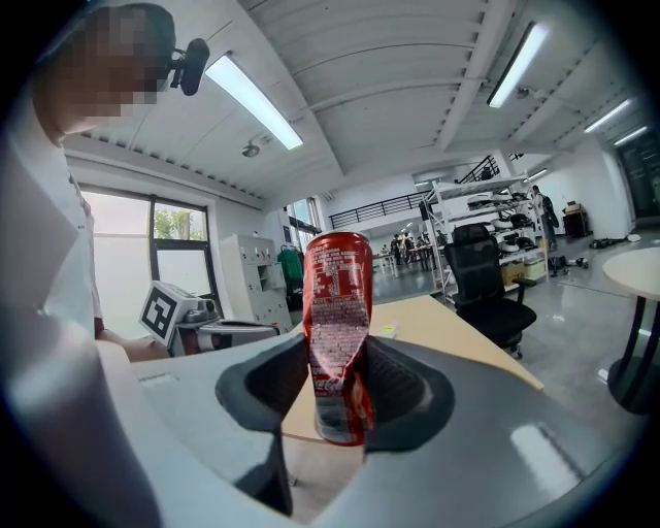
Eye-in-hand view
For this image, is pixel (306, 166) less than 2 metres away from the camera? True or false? False.
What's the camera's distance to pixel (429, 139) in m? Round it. 2.0 metres.
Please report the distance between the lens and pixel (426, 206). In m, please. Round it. 2.3 metres.
